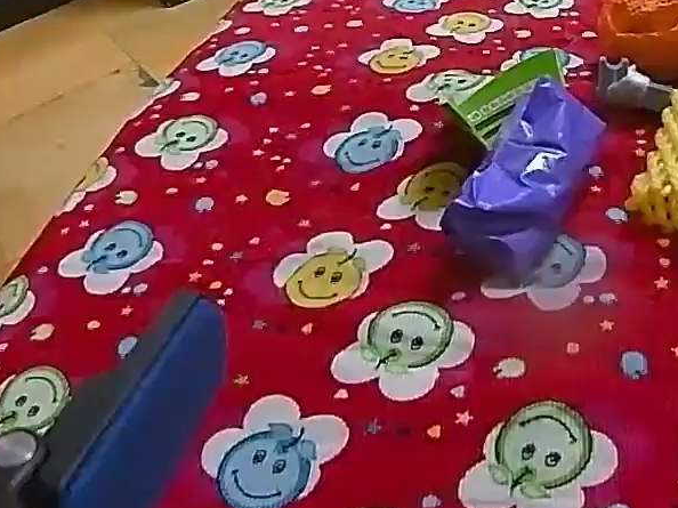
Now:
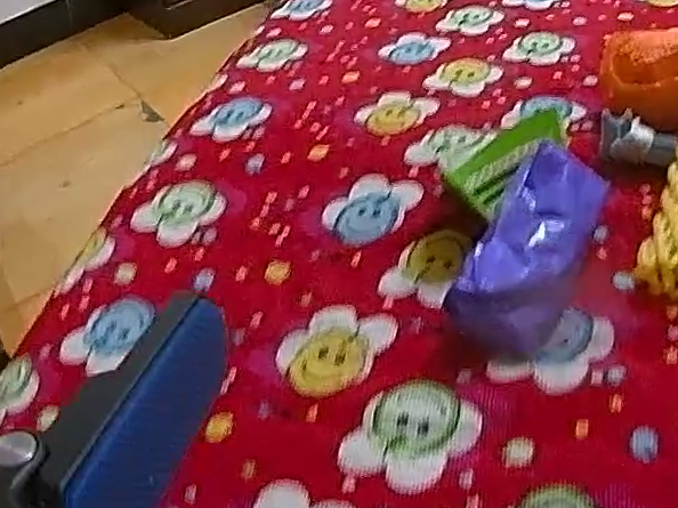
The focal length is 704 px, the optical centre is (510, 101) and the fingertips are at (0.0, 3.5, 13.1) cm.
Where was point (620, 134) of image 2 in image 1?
[616, 78]
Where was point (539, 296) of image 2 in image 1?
[534, 220]
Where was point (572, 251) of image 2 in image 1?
[567, 182]
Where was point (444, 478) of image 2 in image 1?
[436, 391]
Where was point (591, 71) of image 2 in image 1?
[589, 26]
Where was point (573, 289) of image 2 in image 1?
[567, 219]
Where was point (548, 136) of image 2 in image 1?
[546, 75]
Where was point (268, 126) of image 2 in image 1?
[272, 65]
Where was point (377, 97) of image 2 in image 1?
[380, 42]
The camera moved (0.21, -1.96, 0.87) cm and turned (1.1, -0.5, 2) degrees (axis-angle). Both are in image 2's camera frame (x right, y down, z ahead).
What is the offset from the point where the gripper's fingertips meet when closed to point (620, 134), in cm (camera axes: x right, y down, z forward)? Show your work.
Match in image 1: (616, 78)
Lens distortion: small
With the camera's turn undone = (616, 78) rotated by (-1.1, 0.5, -2) degrees = (622, 88)
Parallax in y = 88 − 134 = -46 px
Pixels from centre = 88 − 101 = -13 px
Depth = (focal length × move down − pixels from centre × move ahead) / parallax = (704 × (-1.96) − (-13) × 0.87) / (-46) = (-1379.84 − (-11.31)) / (-46) = -1368.53 / (-46) = 29.8 cm
Right of the camera = (x − centre x) × depth / focal length = (620 − 510) × 29.8 / 704 = 4.7 cm
Down from the camera = (y − centre y) × depth / focal length = (134 − 101) × 29.8 / 704 = 1.4 cm
From the fingertips = (right, down, depth) − fingertips = (4.7, 1.4, 29.8) − (0.0, 3.5, 13.1) = (4.7, -2.1, 16.7) cm
Between the fingers? no
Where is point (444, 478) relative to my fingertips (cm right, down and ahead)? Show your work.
Match in image 1: (436, 391)
Lens distortion: too large to triangulate
Depth by eye ≈ 17.9 cm
Right of the camera ≈ -1.9 cm
Down from the camera ≈ 10.7 cm
From the fingertips = (right, down, depth) − fingertips = (-1.9, 10.7, 17.9) − (0.0, 3.5, 13.1) = (-1.9, 7.2, 4.8) cm
Between the fingers? no
